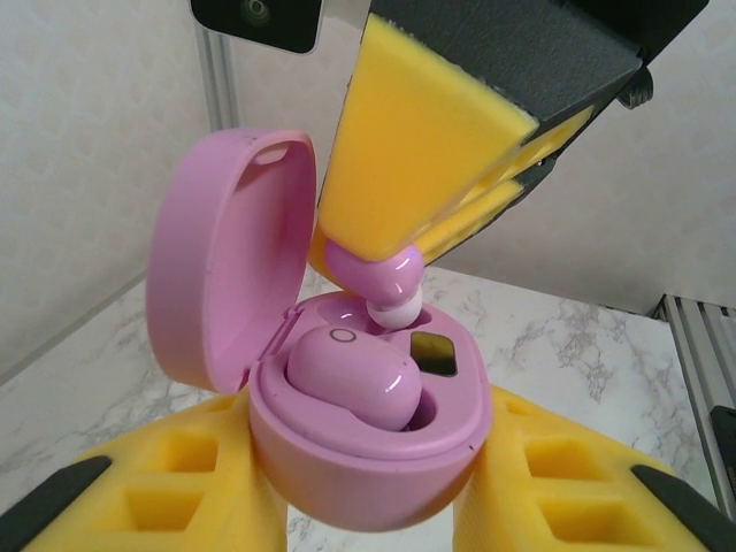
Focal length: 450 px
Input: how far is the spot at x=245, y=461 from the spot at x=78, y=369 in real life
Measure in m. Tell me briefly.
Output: 0.540 m
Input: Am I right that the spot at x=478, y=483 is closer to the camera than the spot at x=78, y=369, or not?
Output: Yes.
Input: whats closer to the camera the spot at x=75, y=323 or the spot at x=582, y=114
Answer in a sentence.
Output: The spot at x=582, y=114 sits closer.
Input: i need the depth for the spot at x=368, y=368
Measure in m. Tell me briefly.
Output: 0.065 m or so.
